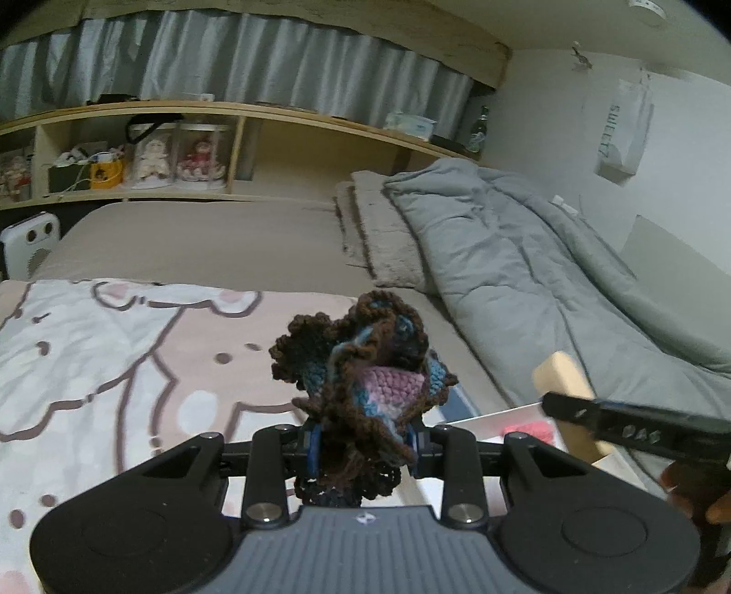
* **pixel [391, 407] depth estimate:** 11 cm.
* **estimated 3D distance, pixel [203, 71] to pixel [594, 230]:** 144 cm.
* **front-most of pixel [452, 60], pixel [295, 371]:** Pixel [295, 371].
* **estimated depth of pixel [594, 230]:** 84 cm.
